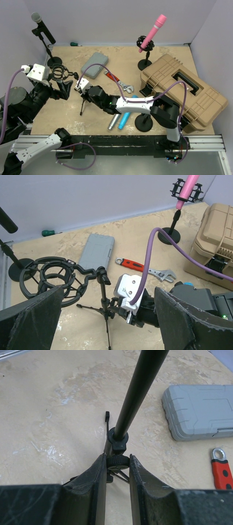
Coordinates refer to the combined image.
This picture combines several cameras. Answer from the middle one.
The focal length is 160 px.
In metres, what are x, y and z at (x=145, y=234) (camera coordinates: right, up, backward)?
(0.142, 0.138, -0.778)

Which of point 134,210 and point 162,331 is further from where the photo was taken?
point 134,210

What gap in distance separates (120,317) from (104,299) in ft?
0.575

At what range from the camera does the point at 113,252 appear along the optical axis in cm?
70.9

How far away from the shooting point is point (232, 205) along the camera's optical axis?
2.722 feet

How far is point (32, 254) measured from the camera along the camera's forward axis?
69.2 cm

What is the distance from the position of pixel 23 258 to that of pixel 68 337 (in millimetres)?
386

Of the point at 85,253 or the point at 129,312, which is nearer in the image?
the point at 129,312

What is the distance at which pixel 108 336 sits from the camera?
0.494 metres

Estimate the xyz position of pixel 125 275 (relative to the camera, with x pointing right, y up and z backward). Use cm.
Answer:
(1.6, -2.2, -27.5)

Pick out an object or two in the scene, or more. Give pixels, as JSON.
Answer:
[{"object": "tripod stand", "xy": [103, 291]}]

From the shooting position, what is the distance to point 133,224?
824 millimetres

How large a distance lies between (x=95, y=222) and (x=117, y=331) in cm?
55.2

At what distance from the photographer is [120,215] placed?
852 mm

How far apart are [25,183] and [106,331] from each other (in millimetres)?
615

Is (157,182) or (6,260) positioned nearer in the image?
(6,260)

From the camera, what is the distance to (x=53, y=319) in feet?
0.392

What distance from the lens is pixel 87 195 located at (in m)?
0.710
